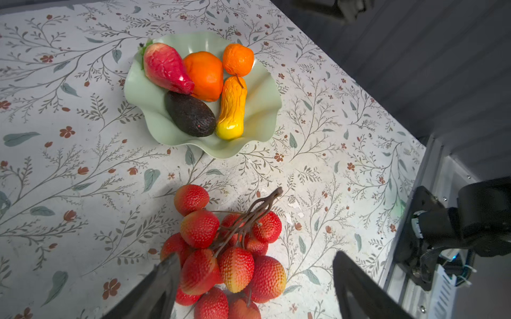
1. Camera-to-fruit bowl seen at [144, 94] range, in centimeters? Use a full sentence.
The range from the camera to the fruit bowl seen at [144, 94] is 24.7 cm.
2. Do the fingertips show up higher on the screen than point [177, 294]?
Yes.
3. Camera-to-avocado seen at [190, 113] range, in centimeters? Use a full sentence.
The range from the camera to the avocado seen at [190, 113] is 25.4 cm.
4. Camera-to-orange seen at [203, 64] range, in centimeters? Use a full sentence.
The range from the camera to the orange seen at [203, 64] is 27.5 cm.
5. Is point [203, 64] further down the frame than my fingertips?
No.
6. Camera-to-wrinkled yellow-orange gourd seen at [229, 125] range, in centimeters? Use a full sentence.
The range from the camera to the wrinkled yellow-orange gourd seen at [229, 125] is 27.4 cm.
